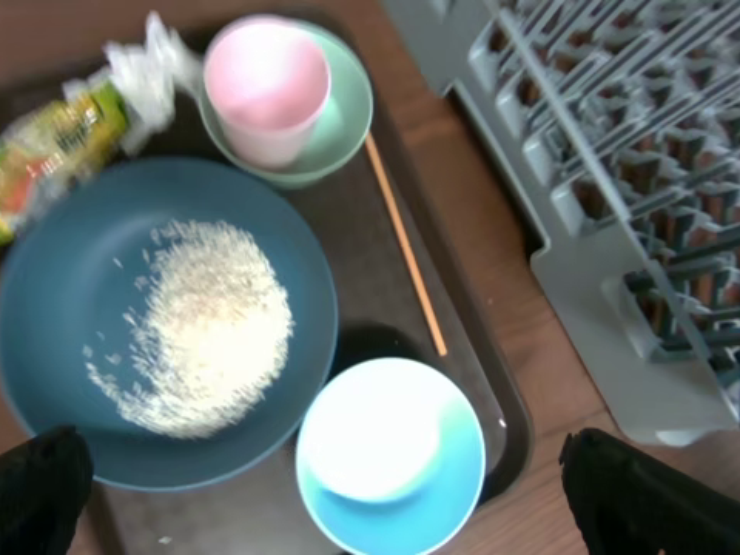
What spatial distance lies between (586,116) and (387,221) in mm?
200

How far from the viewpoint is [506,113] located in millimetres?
366

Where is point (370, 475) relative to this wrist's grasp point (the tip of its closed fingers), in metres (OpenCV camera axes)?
(0.009, 0.101, 0.247)

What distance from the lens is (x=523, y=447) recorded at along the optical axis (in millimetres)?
378

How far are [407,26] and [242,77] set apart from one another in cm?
17.1

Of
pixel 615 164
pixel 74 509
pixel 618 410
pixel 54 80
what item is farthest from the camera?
pixel 615 164

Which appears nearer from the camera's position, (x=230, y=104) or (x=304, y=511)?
(x=230, y=104)

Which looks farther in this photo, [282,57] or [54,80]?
[54,80]

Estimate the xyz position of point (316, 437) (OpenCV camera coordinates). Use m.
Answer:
(-0.035, 0.103, 0.322)

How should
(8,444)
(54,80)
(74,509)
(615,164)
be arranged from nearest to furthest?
(74,509) < (8,444) < (54,80) < (615,164)

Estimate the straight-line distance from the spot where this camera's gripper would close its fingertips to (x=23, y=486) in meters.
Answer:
0.049

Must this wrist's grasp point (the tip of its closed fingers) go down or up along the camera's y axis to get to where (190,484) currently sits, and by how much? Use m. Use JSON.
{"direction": "down", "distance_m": 0.086}

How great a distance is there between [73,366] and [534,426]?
1.065 feet

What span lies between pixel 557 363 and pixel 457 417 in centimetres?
11.4

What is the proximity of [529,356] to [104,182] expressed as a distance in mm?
329

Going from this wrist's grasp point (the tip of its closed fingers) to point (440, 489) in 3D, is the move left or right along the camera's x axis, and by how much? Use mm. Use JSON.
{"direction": "right", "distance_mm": 56}

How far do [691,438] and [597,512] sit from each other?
1.177 feet

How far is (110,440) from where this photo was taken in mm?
302

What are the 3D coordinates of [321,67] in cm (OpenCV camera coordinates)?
(-3.0, -12.8, 30.3)

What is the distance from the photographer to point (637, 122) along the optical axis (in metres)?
0.442

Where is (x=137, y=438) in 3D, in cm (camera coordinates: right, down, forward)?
(-15.0, 10.5, 31.1)

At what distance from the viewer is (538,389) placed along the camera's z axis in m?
0.397

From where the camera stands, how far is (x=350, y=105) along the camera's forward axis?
1.178 ft

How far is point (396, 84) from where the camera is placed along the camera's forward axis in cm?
41.5

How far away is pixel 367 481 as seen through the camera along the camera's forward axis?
1.119 ft

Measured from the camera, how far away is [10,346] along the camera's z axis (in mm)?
276
